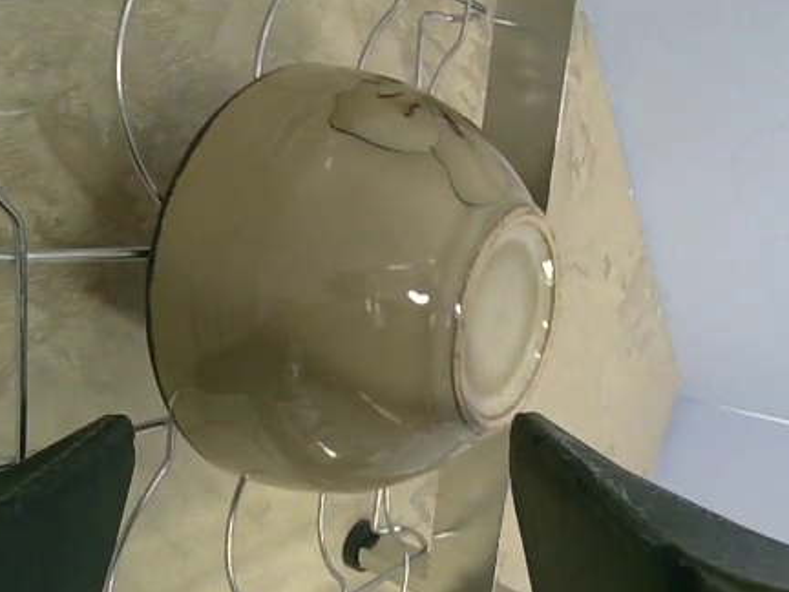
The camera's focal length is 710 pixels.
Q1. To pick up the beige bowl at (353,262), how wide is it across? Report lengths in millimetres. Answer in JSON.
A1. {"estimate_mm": 96}

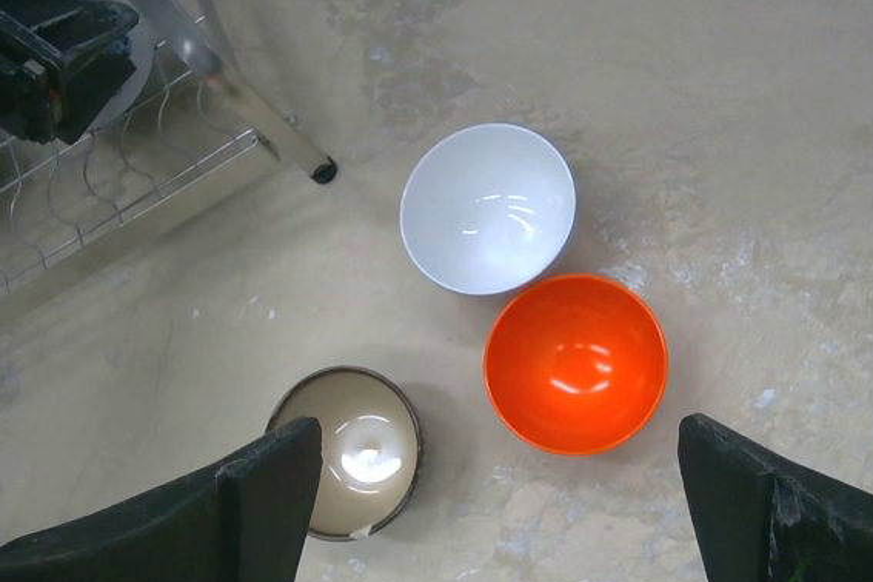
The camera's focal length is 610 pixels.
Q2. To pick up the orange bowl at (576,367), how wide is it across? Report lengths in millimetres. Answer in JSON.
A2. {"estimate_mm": 112}

